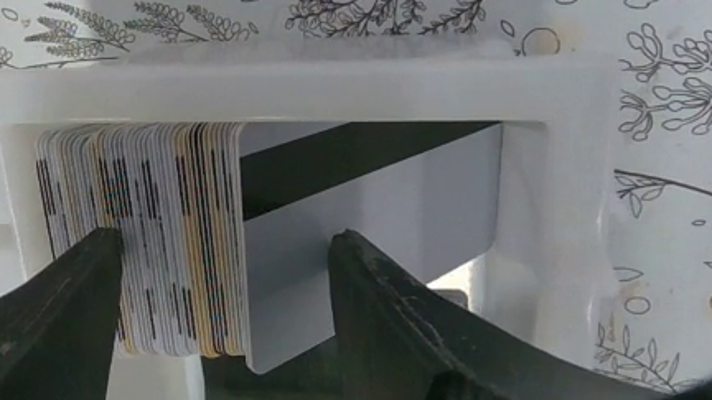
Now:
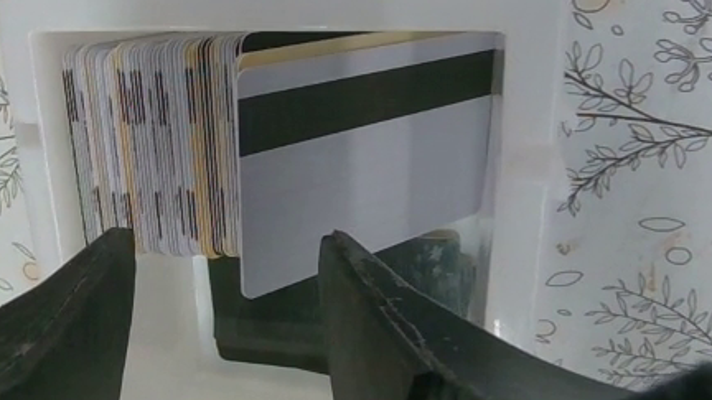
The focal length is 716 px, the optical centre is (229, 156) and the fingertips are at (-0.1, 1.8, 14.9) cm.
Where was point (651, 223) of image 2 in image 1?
[610, 273]
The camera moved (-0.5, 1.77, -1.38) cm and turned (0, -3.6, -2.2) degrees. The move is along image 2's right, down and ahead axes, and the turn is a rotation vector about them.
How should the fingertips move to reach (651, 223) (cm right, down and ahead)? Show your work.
In image 1: (610, 273)
Lens distortion: small
Corrected for the turn = (610, 273) rotated by (0, 3.6, 2.2) degrees = (665, 293)
Parallax in y = 293 - 223 = 70 px
Pixels from centre = 293 - 156 = 137 px
Depth = (focal length × move down - pixels from centre × move ahead) / parallax = (716 × 1.77 - 137 × (-1.38)) / 70 = (1267.32 - (-189.06)) / 70 = 1456.38 / 70 = 20.8 cm
Right of the camera ≈ 12.4 cm
Down from the camera ≈ 2.0 cm
Offset = (right, down, depth) - fingertips = (12.4, 2.0, 20.8) - (-0.1, 1.8, 14.9) = (12.5, 0.2, 5.9) cm
If I closed now, would that point be between the fingertips? no
